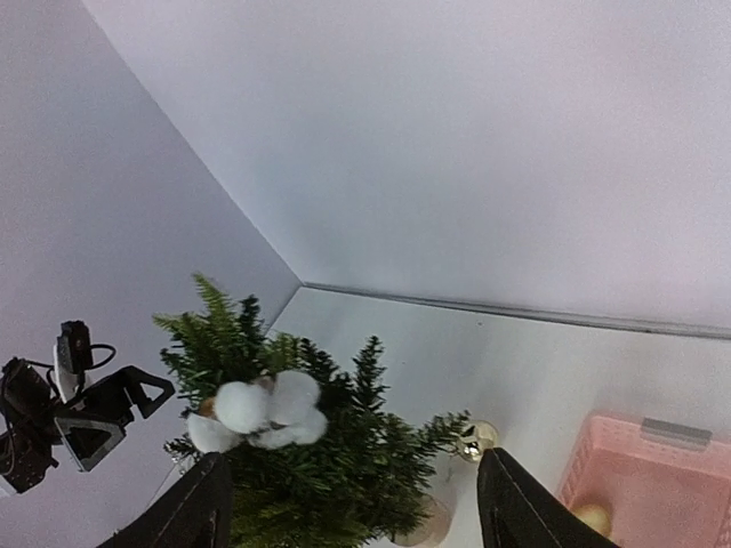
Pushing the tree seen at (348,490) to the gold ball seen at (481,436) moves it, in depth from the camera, farther
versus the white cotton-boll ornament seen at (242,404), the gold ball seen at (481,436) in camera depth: farther
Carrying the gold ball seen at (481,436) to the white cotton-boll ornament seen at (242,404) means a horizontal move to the left in the frame.
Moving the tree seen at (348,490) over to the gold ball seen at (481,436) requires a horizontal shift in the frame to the right.
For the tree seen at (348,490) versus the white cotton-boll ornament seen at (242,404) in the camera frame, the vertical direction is down.
